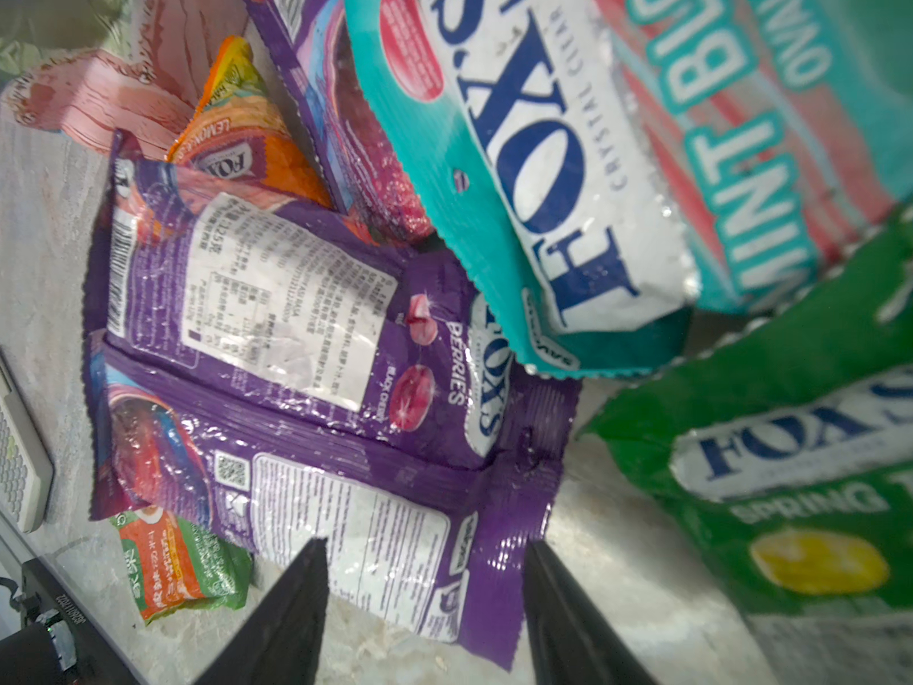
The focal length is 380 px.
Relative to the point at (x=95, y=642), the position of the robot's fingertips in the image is higher.
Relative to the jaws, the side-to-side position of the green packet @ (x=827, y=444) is 6.9 centimetres right.
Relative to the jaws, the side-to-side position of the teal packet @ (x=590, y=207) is 3.2 centimetres right.
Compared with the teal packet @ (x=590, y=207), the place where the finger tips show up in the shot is lower.
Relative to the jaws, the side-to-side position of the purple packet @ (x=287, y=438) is 3.7 centimetres left.
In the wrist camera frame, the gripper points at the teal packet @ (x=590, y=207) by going up.
